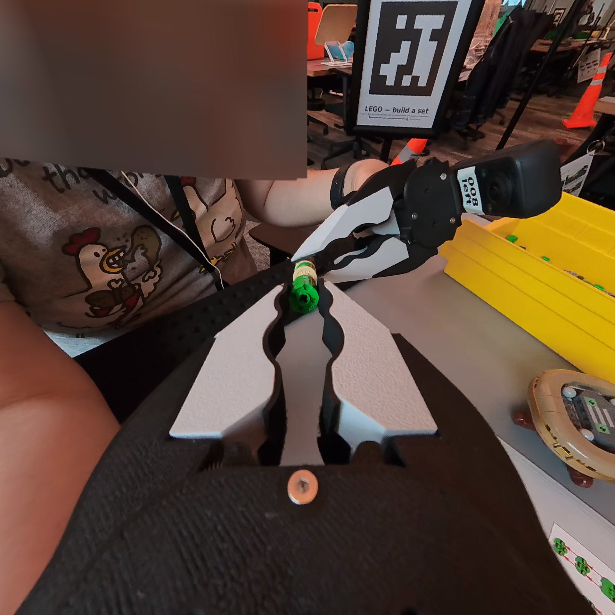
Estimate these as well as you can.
The distance from the camera to the tan round build located at x=572, y=422 is 23.6 centimetres.
Of the spot at pixel x=490, y=210 and the spot at pixel x=312, y=379, the one sitting further away is the spot at pixel x=312, y=379.
The yellow bin located at x=515, y=282 sits 34.1 centimetres from the camera.
Out of the spot at pixel x=317, y=292 and the spot at pixel x=513, y=124, closest to the camera is the spot at pixel x=317, y=292.
As the crow flies, the tan round build located at x=572, y=422 to the yellow bin located at x=515, y=282 is 17.6 centimetres.
Taking the spot at pixel x=252, y=468 as the reference, the spot at pixel x=437, y=108 is farther away by 59.4 centimetres.
The spot at pixel x=252, y=468 lies at a distance from the spot at pixel x=490, y=210 of about 23.5 centimetres.
